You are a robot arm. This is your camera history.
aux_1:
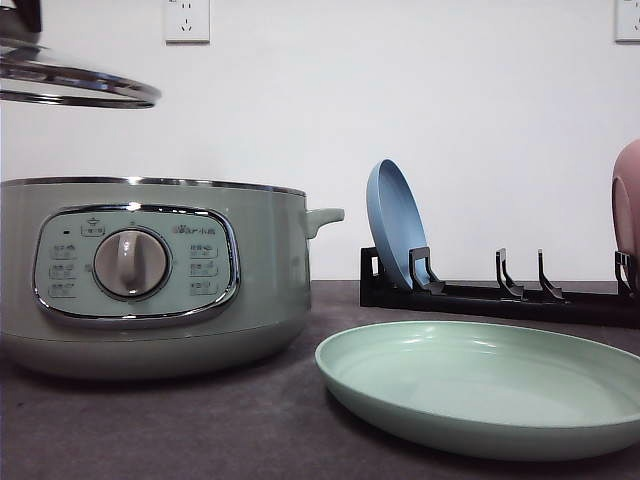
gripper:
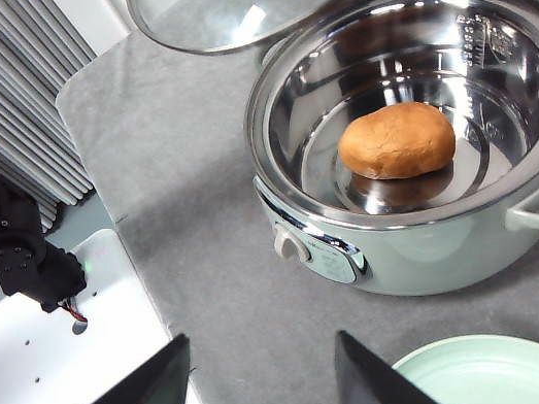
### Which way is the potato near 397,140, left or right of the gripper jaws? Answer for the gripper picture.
right

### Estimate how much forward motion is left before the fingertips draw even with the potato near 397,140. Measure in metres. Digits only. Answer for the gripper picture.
0.265

